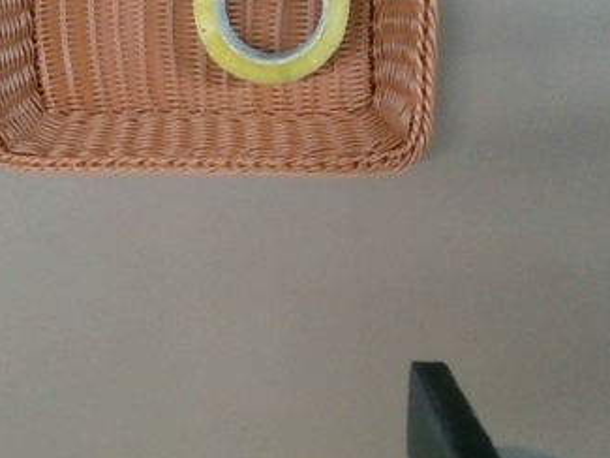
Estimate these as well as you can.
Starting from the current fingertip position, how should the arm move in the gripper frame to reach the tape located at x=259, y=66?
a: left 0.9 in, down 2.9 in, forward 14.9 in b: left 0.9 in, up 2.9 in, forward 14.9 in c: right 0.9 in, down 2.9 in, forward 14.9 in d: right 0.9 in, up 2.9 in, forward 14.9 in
d
